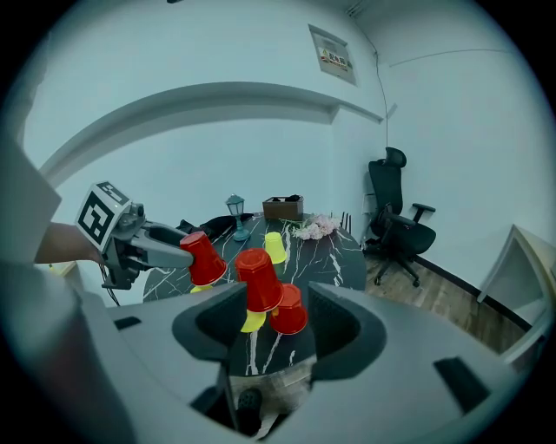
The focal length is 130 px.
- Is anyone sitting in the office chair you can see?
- No, it's empty.
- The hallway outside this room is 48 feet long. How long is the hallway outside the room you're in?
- 48 feet
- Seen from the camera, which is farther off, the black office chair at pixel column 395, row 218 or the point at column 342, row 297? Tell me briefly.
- The black office chair at pixel column 395, row 218 is the more distant one.
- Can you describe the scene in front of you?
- A dark, marble-patterned table holds red and yellow cups, a lantern, a brown box and some pale flowers. Another gripper with a black-and-white marker on it is at the left, by a red cup. A black office chair stands to the right on a wood-look floor, against pale walls.
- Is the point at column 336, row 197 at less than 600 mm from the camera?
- nope
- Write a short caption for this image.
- Grippers handling red cups at a marble-patterned table
